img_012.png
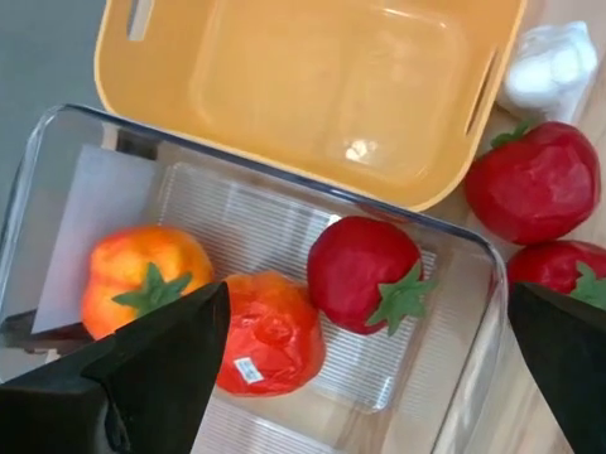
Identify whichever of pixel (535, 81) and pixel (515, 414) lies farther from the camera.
Pixel (515, 414).
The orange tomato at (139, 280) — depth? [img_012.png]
About 23.6 centimeters.
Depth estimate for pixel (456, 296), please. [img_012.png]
About 26.6 centimeters.
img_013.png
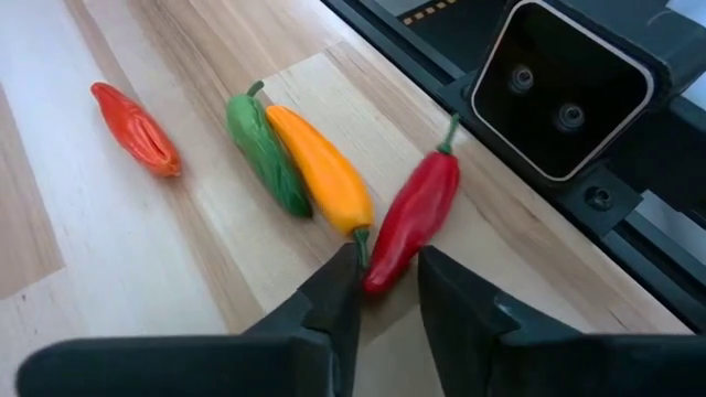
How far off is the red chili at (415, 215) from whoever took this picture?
About 11.0 centimeters.
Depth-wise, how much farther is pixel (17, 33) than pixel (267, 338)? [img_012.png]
About 109.6 centimeters.
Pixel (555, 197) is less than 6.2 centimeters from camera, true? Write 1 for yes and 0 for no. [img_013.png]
0
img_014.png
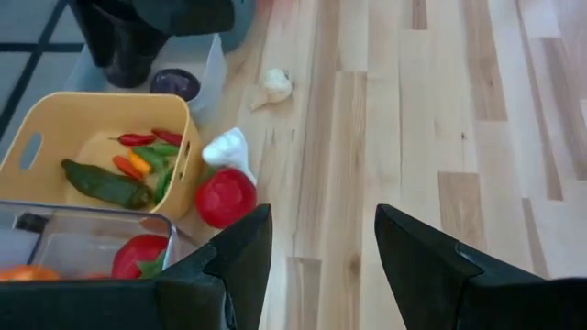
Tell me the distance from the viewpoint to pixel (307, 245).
About 34.2 centimeters.
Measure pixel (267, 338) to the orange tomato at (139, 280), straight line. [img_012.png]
About 7.9 centimeters.
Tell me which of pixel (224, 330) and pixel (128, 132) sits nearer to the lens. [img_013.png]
Pixel (224, 330).
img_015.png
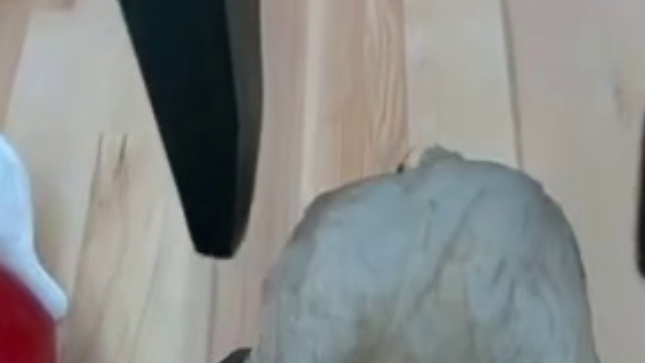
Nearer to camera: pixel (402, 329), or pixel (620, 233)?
Pixel (402, 329).
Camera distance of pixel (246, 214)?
About 8.1 centimeters.
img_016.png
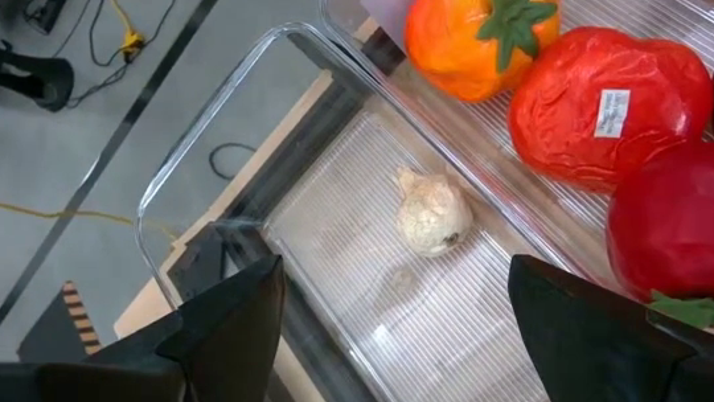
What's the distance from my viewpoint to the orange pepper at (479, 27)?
About 20.2 centimeters.
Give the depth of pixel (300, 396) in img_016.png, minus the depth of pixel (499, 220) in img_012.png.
8.2 centimeters.
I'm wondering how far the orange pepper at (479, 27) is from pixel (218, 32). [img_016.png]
About 156.8 centimeters.
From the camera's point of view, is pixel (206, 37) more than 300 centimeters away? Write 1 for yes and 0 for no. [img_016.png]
0
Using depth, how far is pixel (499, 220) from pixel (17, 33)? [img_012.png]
About 159.6 centimeters.
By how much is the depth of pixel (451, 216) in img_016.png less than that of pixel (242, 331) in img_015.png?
4.2 centimeters.
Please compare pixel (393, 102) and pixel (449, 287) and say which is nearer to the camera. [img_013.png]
Pixel (449, 287).
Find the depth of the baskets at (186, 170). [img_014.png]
About 33.3 centimeters.
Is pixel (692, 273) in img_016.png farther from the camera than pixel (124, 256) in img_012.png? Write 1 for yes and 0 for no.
0
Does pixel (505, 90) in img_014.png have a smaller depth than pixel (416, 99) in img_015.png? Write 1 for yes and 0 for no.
0
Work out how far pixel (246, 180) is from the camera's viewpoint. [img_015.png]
About 7.9 centimeters.
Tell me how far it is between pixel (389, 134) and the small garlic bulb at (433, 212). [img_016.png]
About 8.0 centimeters.
